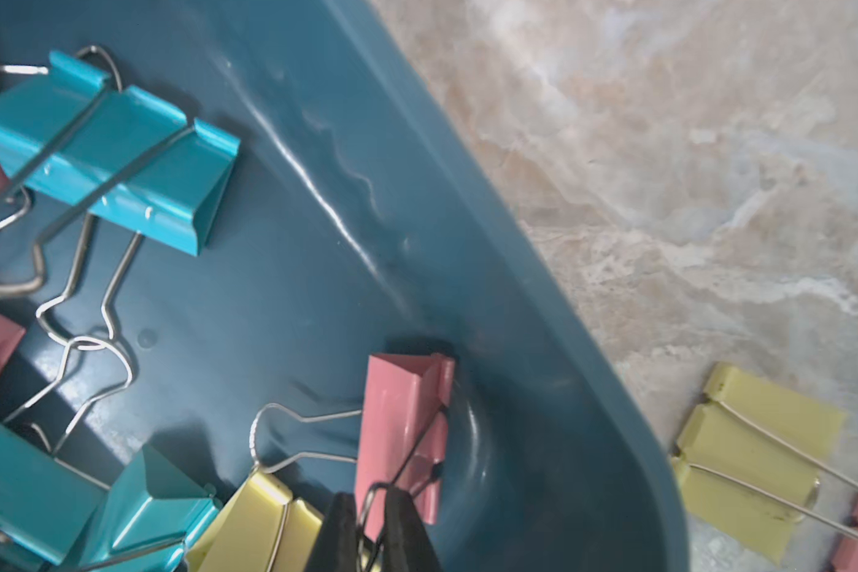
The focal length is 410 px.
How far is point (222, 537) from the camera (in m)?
0.115
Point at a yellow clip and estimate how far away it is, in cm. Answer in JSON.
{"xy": [245, 562], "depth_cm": 11.5}
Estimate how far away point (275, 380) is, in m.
0.130
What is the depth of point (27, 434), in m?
0.121
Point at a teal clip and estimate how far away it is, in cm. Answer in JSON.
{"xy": [155, 508], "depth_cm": 11.3}
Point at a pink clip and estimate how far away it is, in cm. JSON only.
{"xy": [409, 383], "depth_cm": 10.6}
